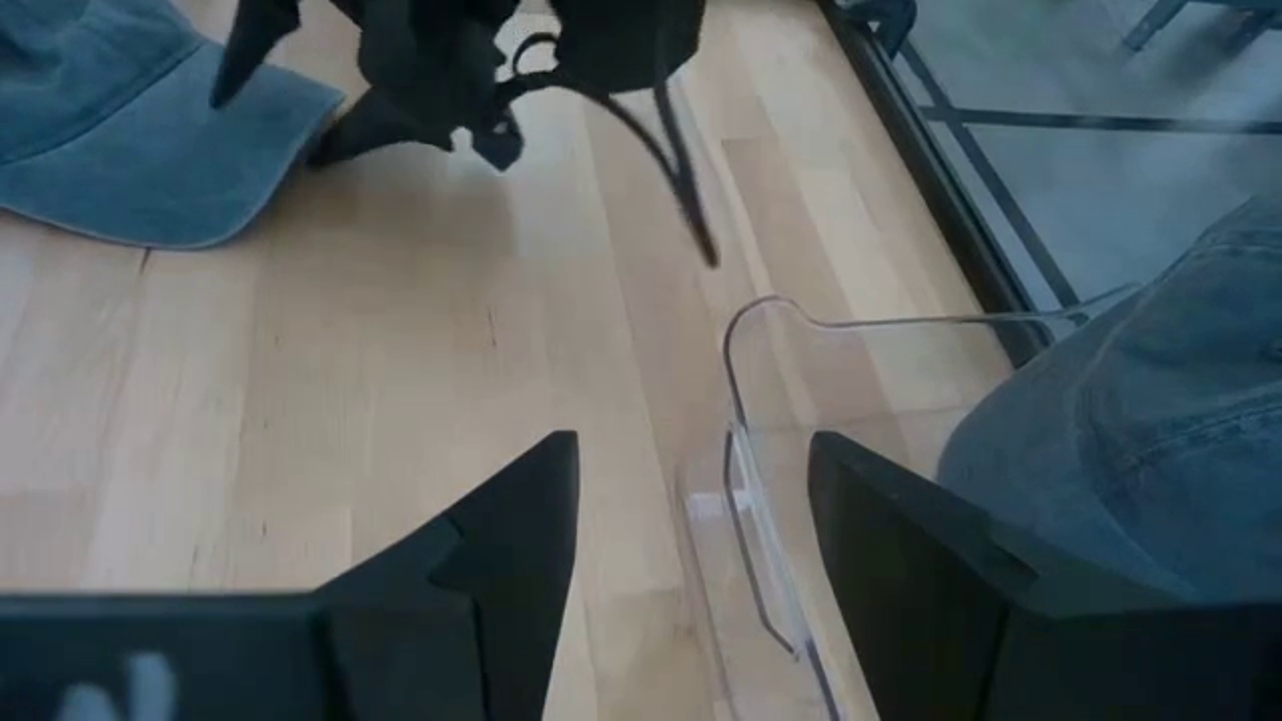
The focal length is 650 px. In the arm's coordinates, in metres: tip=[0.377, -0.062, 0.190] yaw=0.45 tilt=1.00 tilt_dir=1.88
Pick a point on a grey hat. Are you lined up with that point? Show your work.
Grey hat: at (141, 169)
Where the gripper would land, going straight down: (563, 682)
Offset right in the image ≈ -0.225 m
Offset up in the image ≈ 0.208 m
Image right, in the arm's axes = (cos(yaw), sin(yaw)) = (cos(0.45), sin(0.45)) = (0.900, 0.435)
Image up, in the arm's axes = (-sin(yaw), cos(yaw)) = (-0.435, 0.900)
Move = offset right × image right + offset up × image up = -0.225 × (0.900, 0.435) + 0.208 × (-0.435, 0.900) = (-0.293, 0.089) m
Goal = tip + move = (0.377, -0.062) + (-0.293, 0.089) = (0.084, 0.027) m
Length of the move = √((-0.293)² + 0.089²) = 0.306 m
Lined up (within 0.02 m)? 0.306 ≥ 0.02, so no
